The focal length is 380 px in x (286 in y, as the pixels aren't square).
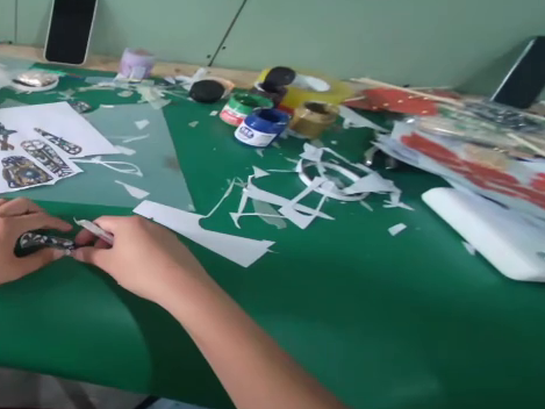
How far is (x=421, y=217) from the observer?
0.627m

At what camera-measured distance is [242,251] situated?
1.413 ft

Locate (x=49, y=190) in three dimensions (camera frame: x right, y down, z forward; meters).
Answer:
(-0.214, -0.017, 0.364)

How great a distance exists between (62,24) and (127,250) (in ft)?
1.953

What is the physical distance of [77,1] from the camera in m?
0.574

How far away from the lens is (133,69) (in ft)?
2.026

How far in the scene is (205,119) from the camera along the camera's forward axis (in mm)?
630

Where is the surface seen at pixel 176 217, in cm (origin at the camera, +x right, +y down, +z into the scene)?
(-8.9, 2.0, 42.5)

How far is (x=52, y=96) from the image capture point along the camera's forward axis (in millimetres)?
512

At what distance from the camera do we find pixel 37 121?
0.447 metres

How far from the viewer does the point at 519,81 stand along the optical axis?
106.6 centimetres

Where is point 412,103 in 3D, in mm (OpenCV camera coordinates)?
(217, -238, 881)

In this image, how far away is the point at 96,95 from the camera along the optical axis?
0.564 m

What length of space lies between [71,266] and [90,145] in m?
0.233
